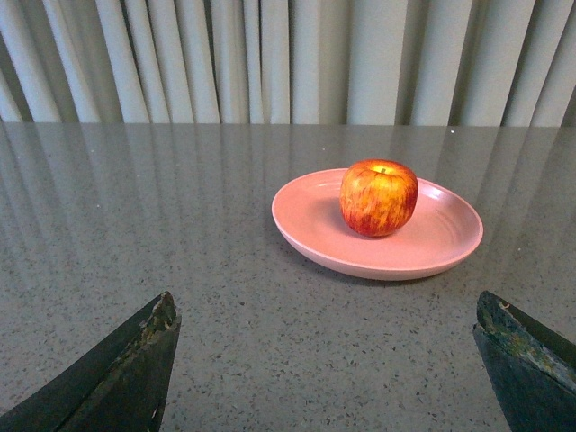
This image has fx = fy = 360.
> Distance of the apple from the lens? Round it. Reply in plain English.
About 30 centimetres.
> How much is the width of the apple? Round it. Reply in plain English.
Somewhere near 7 centimetres.
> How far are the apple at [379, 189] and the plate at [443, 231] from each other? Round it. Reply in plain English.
Roughly 9 centimetres in a straight line.
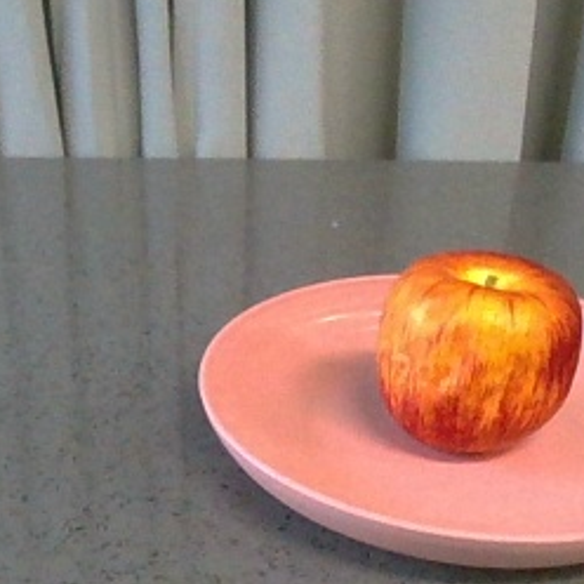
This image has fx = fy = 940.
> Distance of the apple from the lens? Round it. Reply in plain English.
About 30 centimetres.
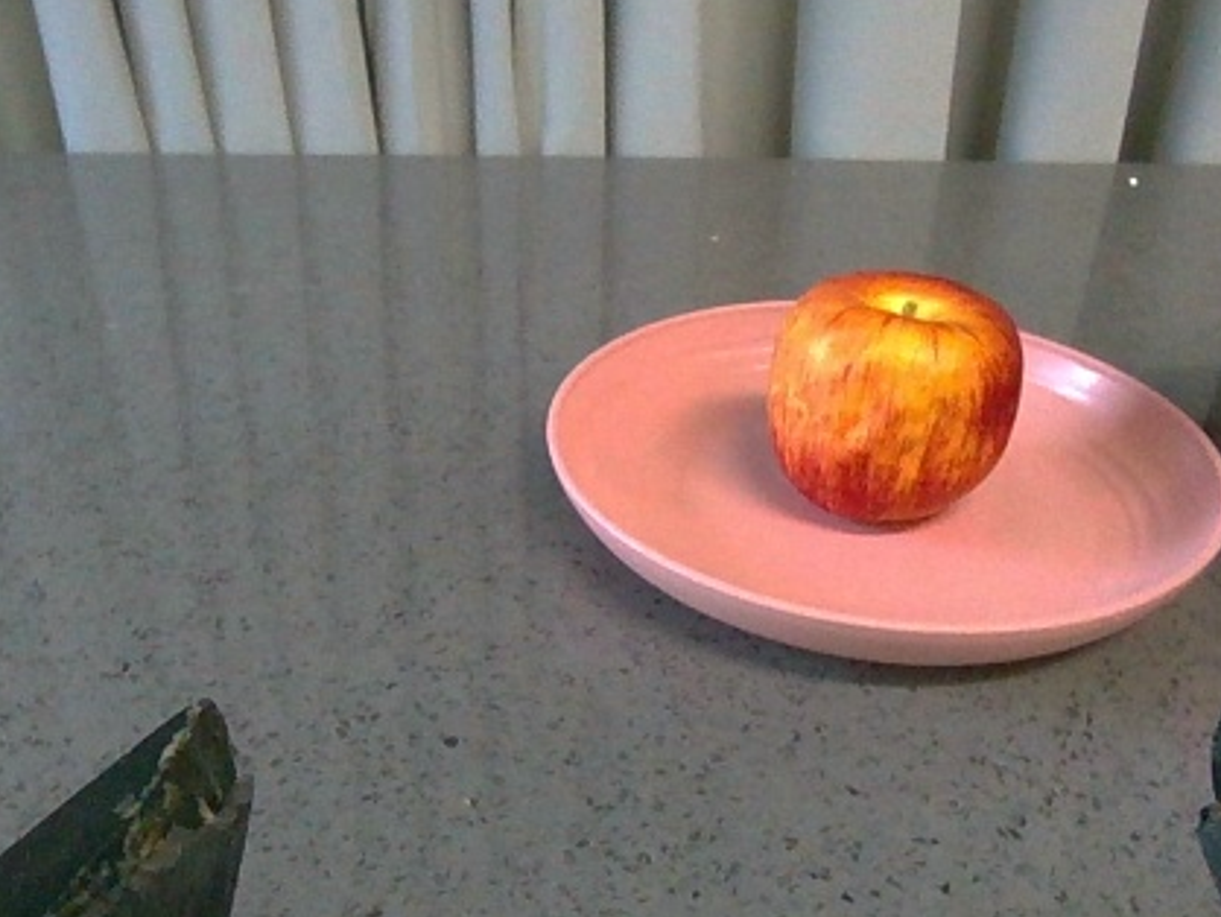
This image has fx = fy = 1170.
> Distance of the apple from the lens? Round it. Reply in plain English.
About 30 centimetres.
